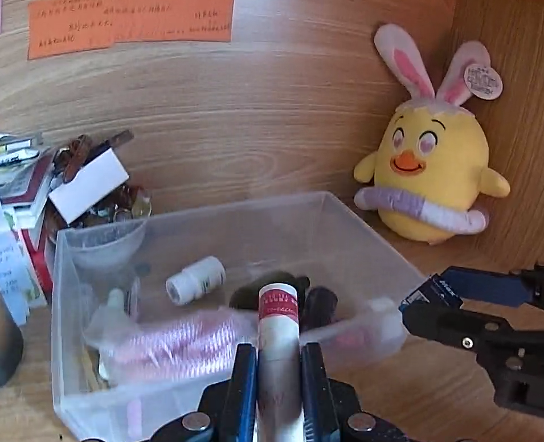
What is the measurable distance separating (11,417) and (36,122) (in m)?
0.275

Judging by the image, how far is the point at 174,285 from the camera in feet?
0.920

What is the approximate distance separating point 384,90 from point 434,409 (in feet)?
1.277

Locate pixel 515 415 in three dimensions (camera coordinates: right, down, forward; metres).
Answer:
(0.209, 0.158, 0.210)

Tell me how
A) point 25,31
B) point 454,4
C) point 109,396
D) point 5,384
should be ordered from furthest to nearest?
point 454,4 > point 25,31 > point 5,384 > point 109,396

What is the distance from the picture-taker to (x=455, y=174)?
1.147ft

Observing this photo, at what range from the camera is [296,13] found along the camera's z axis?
343 mm

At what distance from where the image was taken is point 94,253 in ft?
0.911

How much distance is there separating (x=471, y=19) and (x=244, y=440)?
1.761 feet

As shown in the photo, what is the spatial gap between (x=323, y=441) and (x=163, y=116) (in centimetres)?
35.2

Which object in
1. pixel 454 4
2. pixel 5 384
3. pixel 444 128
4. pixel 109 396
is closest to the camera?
pixel 109 396

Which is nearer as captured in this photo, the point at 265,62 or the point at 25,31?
the point at 25,31

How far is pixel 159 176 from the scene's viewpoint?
38.2 cm

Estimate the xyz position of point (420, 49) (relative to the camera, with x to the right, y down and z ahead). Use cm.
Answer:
(20.1, -24.5, 41.6)

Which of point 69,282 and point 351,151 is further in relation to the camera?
point 351,151

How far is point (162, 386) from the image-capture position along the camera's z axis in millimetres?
152

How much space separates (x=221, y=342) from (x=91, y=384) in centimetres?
10.4

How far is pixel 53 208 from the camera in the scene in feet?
0.941

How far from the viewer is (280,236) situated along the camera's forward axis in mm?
351

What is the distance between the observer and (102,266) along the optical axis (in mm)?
292

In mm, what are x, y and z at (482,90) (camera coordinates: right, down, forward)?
(258, -173, 361)

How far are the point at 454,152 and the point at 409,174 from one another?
6.0 centimetres

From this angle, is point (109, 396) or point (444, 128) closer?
point (109, 396)
